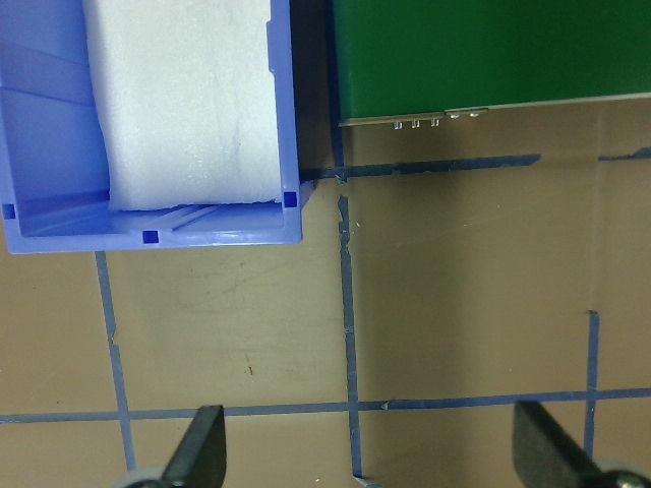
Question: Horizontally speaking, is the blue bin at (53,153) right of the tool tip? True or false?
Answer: false

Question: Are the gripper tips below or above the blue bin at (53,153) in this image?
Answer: below

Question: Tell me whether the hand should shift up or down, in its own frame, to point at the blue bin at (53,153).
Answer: up

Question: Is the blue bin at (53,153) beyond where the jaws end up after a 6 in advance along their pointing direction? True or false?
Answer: true

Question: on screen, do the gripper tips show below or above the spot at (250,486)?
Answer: above

